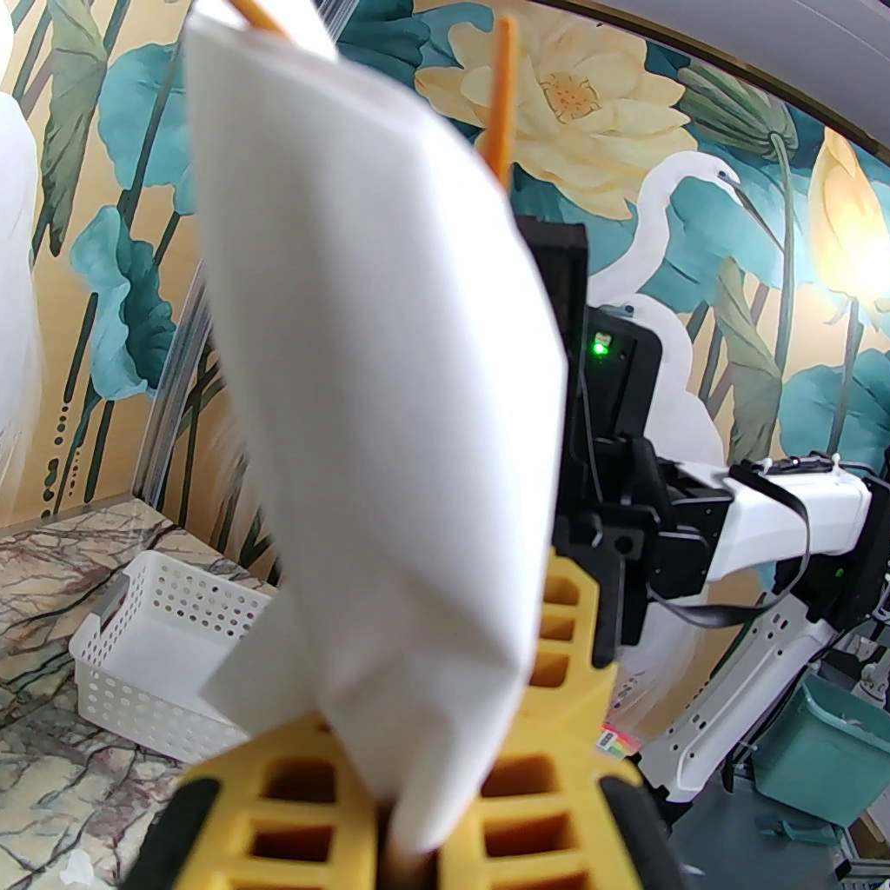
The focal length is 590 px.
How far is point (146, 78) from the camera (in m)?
0.523
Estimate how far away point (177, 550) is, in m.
0.741
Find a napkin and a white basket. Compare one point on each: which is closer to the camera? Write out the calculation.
Napkin: at (385, 335), depth ≈ 4.5 cm
White basket: at (169, 619), depth ≈ 57.8 cm
Comparison: 4.5 < 57.8
Closer: napkin
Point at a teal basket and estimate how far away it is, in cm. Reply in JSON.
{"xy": [833, 749], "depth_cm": 53.5}
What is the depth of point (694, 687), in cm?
69.1
